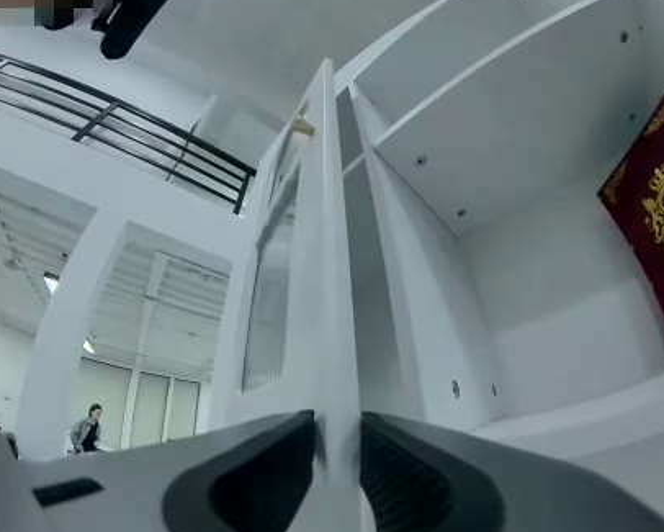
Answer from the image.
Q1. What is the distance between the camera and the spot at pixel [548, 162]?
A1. 28.3cm

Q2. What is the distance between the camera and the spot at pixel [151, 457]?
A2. 4.8cm

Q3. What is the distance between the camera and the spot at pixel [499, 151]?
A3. 28.2cm

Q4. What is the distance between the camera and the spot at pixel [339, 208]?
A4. 16.8cm

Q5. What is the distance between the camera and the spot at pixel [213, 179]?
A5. 231.6cm

